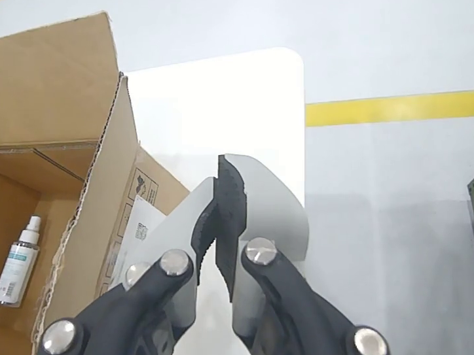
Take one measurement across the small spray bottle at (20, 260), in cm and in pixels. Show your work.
Physical size: about 13.9 cm
Endpoints: (5, 305), (36, 216)
Size in pixels = sqrt((36 - 5)^2 + (305 - 216)^2) = 94 px
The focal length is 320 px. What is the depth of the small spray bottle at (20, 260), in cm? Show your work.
Depth = focal length * physical size / size in pixels = 320 * 13.9 / 94 = 47.3 cm
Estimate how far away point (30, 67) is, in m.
0.333
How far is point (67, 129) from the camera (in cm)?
35.2
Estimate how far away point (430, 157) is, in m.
0.949
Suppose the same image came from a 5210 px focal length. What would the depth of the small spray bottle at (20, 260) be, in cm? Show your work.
Depth = focal length * physical size / size in pixels = 5210 * 13.9 / 94 = 770.4 cm
